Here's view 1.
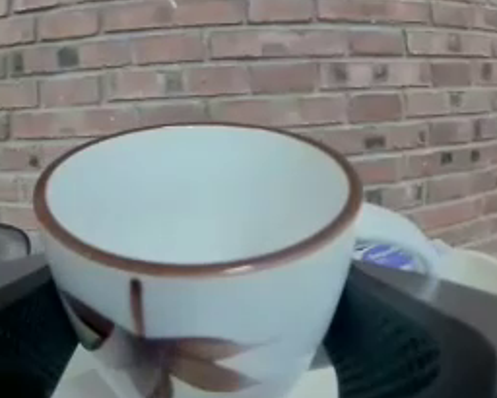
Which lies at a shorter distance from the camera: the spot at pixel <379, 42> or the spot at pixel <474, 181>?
the spot at pixel <379, 42>
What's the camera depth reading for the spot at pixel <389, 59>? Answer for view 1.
46.9 cm
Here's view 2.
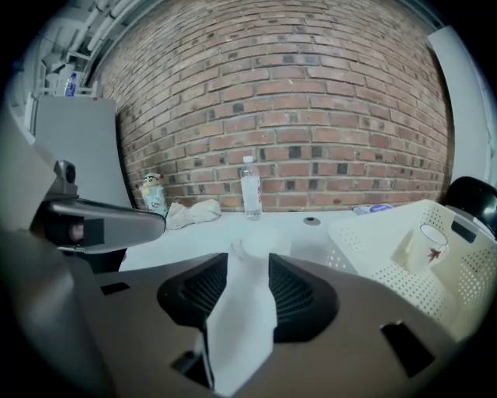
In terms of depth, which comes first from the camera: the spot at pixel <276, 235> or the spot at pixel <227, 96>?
the spot at pixel <276, 235>
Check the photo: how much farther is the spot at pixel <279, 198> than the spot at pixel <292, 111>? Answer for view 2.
11.6 cm
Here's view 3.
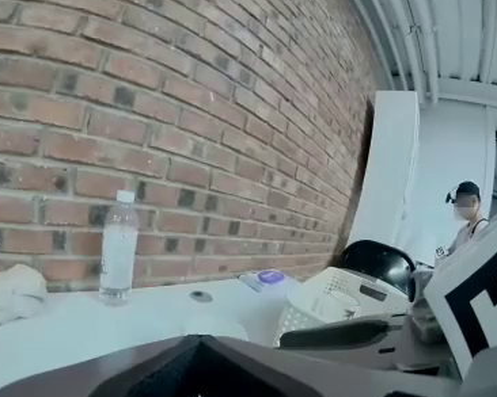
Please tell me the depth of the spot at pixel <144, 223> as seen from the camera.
39.4 cm
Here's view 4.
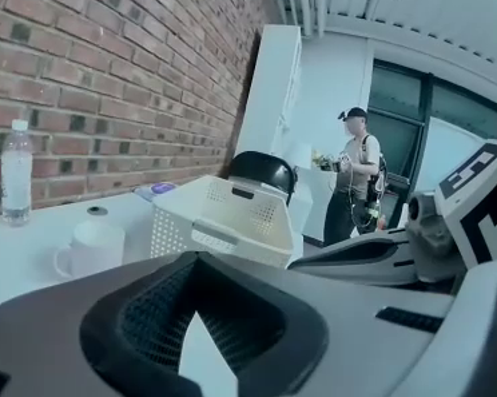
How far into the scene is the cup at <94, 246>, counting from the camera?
22.7 cm
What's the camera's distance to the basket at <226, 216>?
65.4 cm
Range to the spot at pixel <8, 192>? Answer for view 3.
19.6 cm
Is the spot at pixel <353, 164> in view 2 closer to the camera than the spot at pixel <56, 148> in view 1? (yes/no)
yes
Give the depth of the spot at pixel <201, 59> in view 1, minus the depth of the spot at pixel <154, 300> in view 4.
35.3 cm
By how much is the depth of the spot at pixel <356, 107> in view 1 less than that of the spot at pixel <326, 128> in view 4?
187.5 cm
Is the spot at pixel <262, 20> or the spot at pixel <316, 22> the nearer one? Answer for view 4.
the spot at pixel <262, 20>
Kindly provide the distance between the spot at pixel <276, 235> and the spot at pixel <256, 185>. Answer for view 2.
20.7 cm
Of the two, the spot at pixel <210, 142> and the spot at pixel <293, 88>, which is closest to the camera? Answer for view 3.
the spot at pixel <210, 142>
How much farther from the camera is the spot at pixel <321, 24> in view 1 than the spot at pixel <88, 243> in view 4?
21.0 cm
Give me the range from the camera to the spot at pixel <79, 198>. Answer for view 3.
29.1 cm
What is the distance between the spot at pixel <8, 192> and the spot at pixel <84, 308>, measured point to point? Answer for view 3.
24.9 cm
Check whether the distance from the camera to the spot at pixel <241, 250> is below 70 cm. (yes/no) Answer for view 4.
yes
